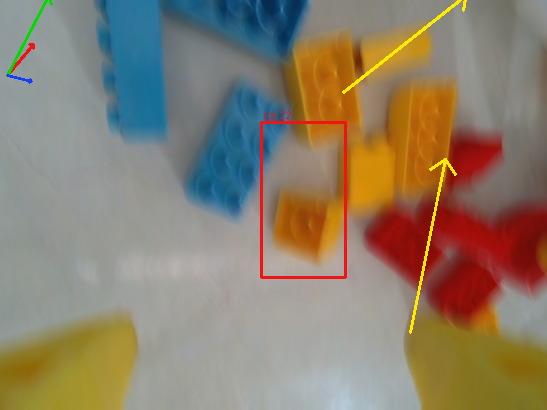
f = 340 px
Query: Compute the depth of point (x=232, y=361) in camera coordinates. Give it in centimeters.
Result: 23.3 cm from the camera.
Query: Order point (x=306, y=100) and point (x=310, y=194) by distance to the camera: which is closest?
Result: Point (x=306, y=100), it seems.
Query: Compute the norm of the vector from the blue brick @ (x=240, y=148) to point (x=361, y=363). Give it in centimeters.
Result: Straight line: 20.7 cm.
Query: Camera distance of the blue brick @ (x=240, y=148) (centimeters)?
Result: Estimated at 16.9 cm.
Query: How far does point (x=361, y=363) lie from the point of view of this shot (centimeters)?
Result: Somewhere near 27.0 cm.
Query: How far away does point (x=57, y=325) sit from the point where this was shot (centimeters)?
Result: Roughly 19.0 cm.
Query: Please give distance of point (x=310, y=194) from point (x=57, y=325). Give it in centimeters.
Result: It comes to 16.6 cm.
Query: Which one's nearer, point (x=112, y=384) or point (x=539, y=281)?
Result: The nearer one is point (x=112, y=384).
